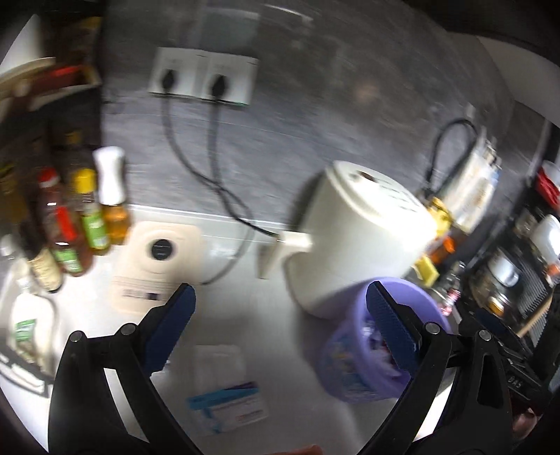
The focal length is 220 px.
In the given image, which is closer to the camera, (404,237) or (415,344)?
(415,344)

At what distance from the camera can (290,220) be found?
1.728ft

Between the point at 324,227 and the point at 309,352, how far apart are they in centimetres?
22.7

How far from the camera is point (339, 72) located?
12.28 inches

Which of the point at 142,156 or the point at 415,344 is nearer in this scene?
the point at 415,344

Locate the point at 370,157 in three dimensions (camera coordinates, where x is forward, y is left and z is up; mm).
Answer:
(442, -206, 153)

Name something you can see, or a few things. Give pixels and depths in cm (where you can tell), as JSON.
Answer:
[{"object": "small blue-and-white packet", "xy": [229, 408]}, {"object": "white counter", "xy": [242, 308], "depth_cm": 37.7}]

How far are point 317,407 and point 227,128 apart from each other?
1.678 ft

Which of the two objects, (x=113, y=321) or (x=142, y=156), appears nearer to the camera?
(x=113, y=321)

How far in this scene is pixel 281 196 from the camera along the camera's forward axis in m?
0.478

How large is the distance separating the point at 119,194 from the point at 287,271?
39.1cm

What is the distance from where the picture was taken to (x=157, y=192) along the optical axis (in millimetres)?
411

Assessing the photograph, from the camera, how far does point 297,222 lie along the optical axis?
1.751 feet

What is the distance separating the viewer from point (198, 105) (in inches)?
12.51

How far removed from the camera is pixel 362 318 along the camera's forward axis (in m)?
0.231

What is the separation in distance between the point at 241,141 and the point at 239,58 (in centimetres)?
15.9

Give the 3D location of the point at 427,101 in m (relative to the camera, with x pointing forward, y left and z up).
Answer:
(0.353, -0.346, 0.290)

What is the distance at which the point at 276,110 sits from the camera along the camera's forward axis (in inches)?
13.80
